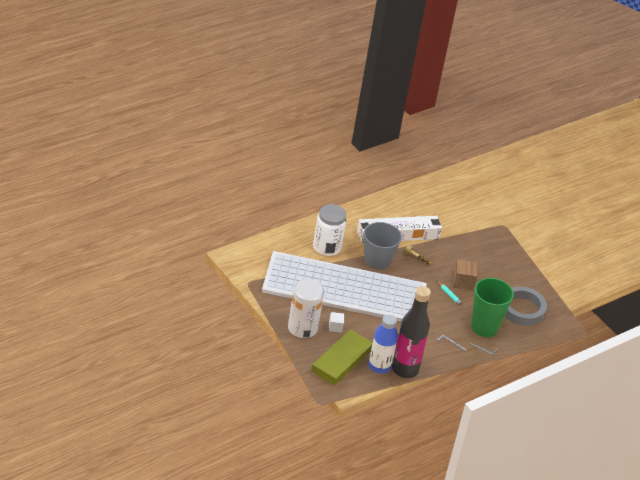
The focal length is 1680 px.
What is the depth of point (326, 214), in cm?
380.3
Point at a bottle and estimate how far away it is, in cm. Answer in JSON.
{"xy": [412, 336], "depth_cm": 352.1}
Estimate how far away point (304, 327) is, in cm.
362.7
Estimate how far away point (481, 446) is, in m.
3.187
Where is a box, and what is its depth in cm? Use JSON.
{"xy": [408, 227], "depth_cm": 391.6}
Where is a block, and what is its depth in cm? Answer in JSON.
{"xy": [465, 275], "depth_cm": 380.6}
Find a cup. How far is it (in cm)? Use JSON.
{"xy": [380, 244], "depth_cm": 388.1}
